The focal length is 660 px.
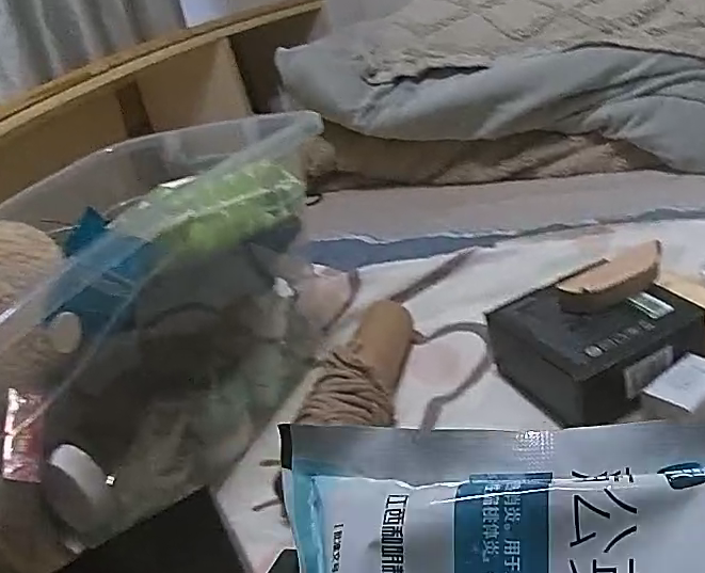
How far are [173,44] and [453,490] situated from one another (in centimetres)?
104.3

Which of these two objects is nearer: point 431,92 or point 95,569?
point 95,569

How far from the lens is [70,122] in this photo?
1110 millimetres

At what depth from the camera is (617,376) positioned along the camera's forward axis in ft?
1.077

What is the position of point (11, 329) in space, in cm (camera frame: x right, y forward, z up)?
(-15.6, 27.0, -1.2)

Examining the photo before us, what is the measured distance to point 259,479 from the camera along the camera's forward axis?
0.423 meters

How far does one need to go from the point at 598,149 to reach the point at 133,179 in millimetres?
530

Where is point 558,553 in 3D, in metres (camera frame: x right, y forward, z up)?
(0.031, 0.092, -0.041)

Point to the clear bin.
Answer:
(103, 295)

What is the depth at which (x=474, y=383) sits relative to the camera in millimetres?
423

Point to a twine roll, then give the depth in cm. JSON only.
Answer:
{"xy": [359, 369], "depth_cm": 41.5}

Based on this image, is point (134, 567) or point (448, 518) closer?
point (448, 518)

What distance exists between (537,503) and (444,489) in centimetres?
1.6

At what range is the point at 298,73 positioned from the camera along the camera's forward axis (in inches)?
35.52

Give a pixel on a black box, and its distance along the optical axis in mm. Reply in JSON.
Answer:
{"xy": [594, 337], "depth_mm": 347}

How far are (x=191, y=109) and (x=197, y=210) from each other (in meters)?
0.853

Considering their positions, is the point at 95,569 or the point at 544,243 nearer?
the point at 95,569

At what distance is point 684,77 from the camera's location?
2.202 feet

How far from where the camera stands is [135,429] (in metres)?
0.384

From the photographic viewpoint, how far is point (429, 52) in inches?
33.90
